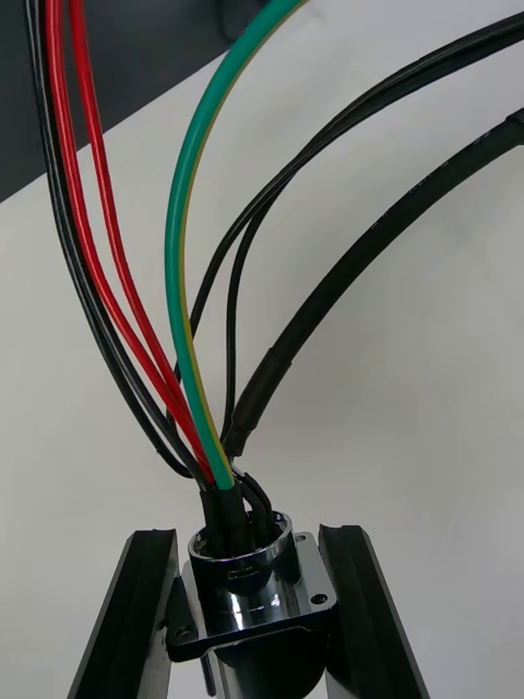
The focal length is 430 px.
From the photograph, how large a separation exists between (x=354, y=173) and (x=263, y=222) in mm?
57

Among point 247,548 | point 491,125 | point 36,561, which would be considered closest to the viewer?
point 247,548

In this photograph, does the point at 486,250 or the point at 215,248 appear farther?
the point at 486,250

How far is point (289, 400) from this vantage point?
22.4 cm

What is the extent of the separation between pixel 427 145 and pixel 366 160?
38 millimetres

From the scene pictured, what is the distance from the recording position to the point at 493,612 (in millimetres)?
246

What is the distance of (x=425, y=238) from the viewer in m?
0.237

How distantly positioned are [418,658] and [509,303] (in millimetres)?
208

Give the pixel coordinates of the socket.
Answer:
[249,570]

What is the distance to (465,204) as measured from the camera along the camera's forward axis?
0.240 m

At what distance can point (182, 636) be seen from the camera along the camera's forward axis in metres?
0.083

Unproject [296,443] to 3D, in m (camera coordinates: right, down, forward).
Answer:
(0.020, 0.050, 0.225)

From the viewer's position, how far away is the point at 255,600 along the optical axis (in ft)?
0.283

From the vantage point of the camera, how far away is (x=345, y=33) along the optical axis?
22.7cm

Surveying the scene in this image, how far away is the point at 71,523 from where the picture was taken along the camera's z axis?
0.206 m

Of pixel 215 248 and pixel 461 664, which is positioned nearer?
pixel 215 248

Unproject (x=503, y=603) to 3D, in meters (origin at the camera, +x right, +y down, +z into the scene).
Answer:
(0.143, 0.149, 0.247)

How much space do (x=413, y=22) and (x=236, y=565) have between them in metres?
0.283
